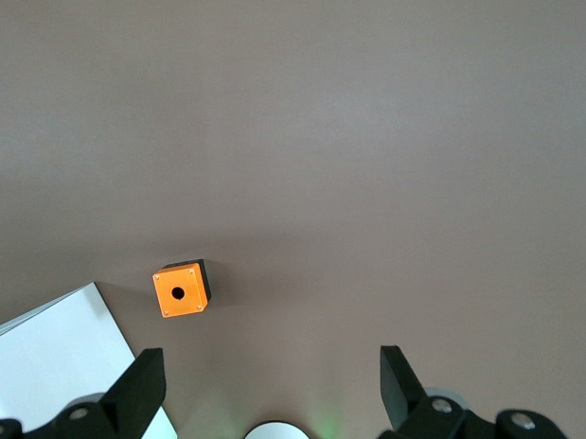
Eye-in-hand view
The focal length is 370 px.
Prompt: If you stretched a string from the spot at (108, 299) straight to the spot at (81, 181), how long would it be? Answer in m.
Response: Somewhere around 0.224 metres.

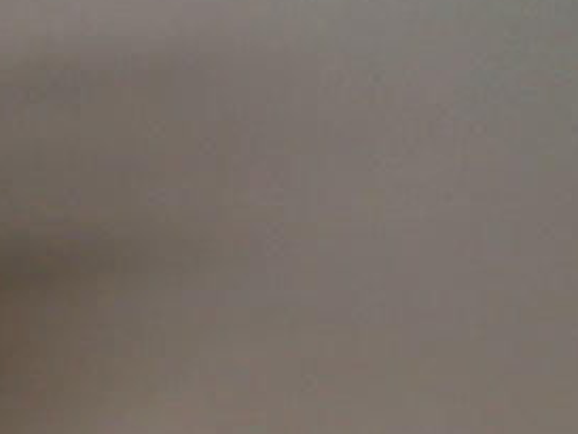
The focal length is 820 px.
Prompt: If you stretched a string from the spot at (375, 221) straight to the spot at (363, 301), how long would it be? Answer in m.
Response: Somewhere around 0.065 metres.

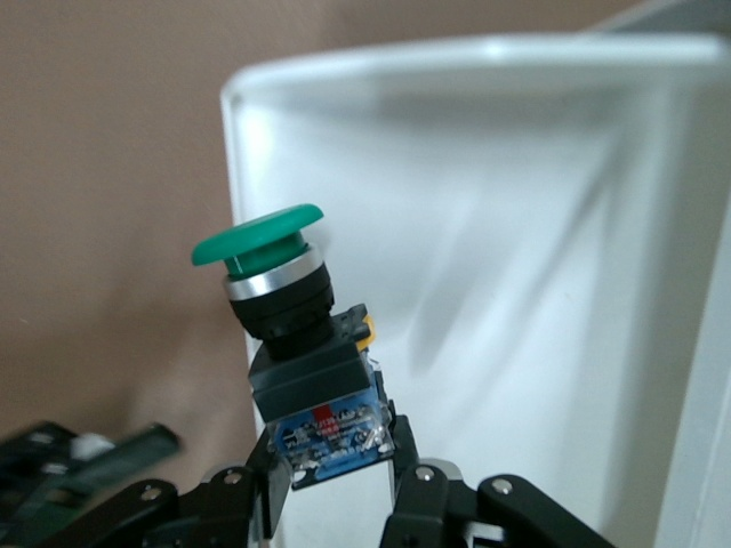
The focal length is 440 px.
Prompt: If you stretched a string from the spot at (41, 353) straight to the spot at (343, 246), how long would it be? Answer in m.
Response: Somewhere around 0.193 metres.

